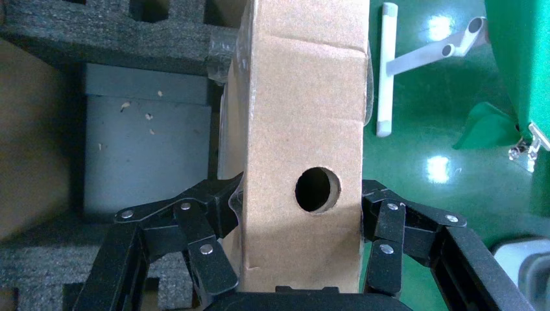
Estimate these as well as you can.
What's the z-distance of the spot at pixel (380, 124) from the camera? approximately 1030 millimeters
is the spot at pixel (189, 164) nearer to camera compared to the spot at pixel (458, 232) no
the depth at the spot at pixel (119, 278)? approximately 77 millimeters
Of the spot at pixel (124, 207) and the spot at pixel (78, 13), which has the smaller depth? the spot at pixel (78, 13)
Please report the distance between the lens and the spot at pixel (261, 175). approximately 112 millimeters
Tell me how far it is between the spot at pixel (124, 207) and the spot at pixel (261, 175). approximately 366 millimeters
